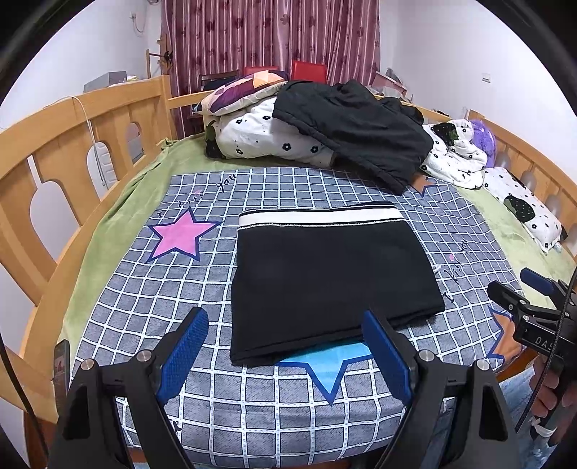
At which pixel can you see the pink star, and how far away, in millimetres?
[180, 235], 456 mm
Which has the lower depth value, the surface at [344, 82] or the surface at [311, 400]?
The surface at [311, 400]
